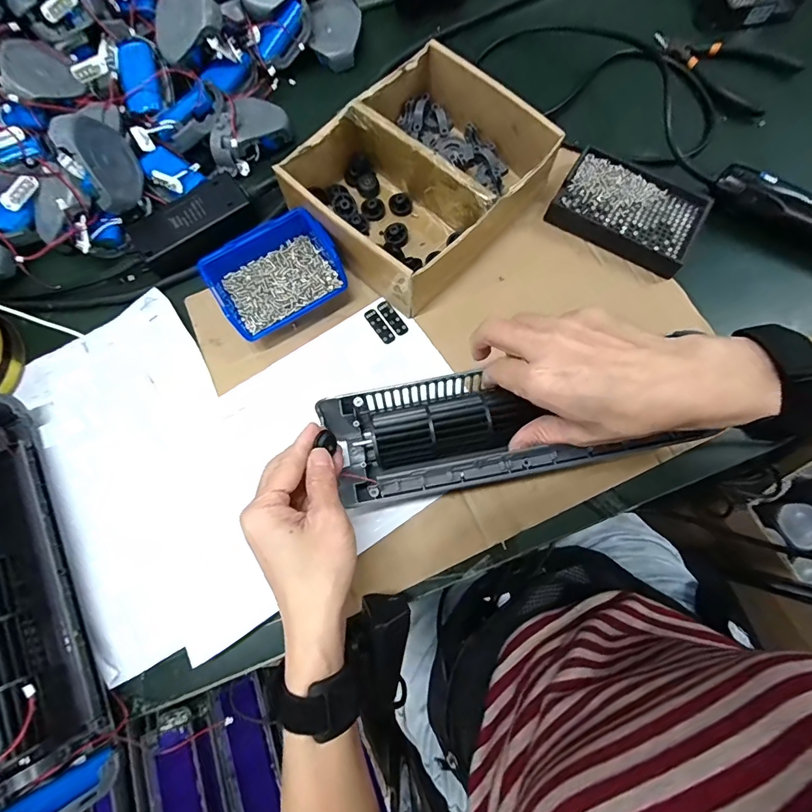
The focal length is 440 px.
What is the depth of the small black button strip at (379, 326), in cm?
40.9
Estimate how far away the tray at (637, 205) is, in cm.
42.8
